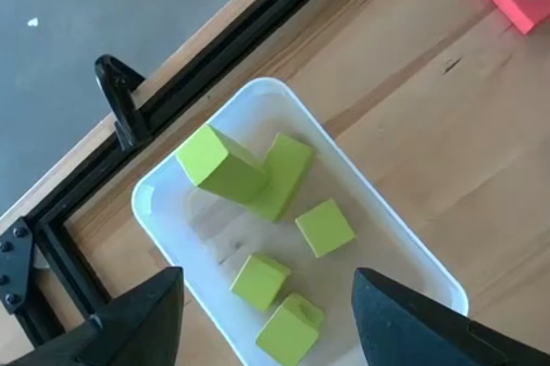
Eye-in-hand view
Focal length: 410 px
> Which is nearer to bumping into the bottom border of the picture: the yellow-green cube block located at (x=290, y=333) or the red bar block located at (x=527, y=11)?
the yellow-green cube block
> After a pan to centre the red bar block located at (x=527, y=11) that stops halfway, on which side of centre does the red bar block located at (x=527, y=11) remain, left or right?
right
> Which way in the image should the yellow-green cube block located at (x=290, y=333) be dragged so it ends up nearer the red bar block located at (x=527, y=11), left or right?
right
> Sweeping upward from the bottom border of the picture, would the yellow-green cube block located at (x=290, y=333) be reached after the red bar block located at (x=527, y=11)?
no
